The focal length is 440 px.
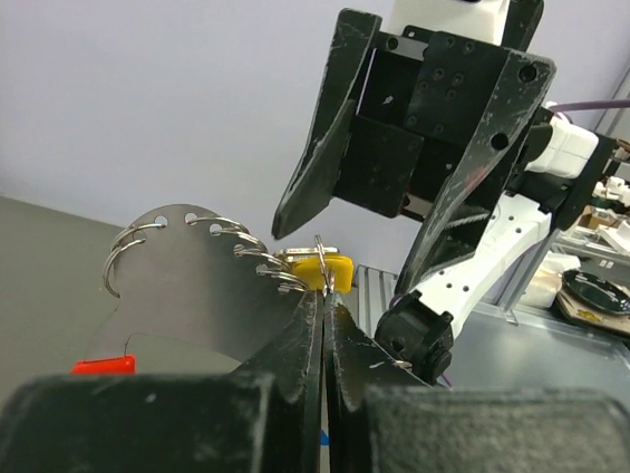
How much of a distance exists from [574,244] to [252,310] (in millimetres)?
1155

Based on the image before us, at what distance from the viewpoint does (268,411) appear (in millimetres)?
37

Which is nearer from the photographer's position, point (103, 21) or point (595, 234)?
point (103, 21)

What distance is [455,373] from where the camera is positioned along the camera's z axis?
2.137ft

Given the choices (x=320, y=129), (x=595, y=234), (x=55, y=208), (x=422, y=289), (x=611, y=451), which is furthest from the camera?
(x=595, y=234)

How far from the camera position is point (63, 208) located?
835 mm

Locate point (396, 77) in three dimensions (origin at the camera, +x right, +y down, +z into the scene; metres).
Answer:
(0.044, -0.086, 0.237)

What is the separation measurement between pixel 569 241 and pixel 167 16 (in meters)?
1.007

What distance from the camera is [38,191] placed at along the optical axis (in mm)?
825

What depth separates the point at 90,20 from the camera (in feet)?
2.226

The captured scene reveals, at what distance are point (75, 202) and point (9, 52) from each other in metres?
0.264

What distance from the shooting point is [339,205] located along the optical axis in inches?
31.05

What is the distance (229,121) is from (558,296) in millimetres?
727

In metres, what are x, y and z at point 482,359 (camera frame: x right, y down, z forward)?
(0.271, 0.199, 0.694)

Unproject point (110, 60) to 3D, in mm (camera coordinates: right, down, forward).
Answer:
(-327, -282, 703)

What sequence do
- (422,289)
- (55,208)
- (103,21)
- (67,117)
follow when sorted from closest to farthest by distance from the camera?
(422,289) → (103,21) → (67,117) → (55,208)

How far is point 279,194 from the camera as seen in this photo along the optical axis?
78.2cm

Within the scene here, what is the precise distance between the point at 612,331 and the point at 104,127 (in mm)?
1025

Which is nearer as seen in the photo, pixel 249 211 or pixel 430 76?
pixel 430 76

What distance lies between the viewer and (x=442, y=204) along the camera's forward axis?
18.3cm

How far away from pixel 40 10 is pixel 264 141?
15.46 inches

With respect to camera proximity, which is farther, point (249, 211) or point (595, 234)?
point (595, 234)

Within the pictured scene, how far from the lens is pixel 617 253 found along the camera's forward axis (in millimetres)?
1167
